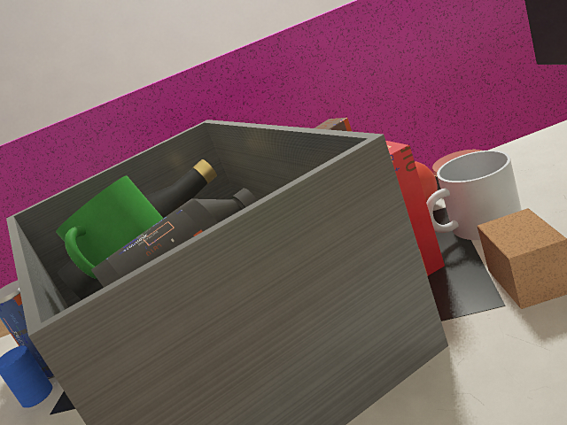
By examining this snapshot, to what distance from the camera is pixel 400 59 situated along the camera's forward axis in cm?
118.3

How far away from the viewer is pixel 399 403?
48.6cm

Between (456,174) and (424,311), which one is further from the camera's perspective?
(456,174)

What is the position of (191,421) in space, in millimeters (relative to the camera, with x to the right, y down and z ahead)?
(-69, 156, 410)

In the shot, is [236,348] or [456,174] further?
[456,174]

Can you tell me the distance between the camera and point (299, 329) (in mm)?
443

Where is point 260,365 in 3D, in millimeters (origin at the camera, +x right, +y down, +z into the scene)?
(-18, 120, 431)

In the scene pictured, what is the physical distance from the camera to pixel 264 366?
433 millimetres

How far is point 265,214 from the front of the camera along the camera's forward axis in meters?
0.409

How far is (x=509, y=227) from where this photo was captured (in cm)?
56.4

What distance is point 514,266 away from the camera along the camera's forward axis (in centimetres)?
52.1

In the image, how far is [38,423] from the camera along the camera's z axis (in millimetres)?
651

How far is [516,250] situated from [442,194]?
15.1 centimetres

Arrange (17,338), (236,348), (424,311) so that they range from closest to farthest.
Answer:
(236,348), (424,311), (17,338)

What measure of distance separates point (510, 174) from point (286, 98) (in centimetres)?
62.6

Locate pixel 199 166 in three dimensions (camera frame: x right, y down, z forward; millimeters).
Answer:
(-110, -61, 719)

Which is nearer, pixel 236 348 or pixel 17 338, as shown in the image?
pixel 236 348

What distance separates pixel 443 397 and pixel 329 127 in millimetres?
366

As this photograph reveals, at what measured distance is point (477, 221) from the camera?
66.1cm

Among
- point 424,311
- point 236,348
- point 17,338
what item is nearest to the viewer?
point 236,348

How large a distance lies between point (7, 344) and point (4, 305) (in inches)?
9.54

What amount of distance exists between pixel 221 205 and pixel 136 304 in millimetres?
135

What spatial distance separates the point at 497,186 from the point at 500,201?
2.0 centimetres
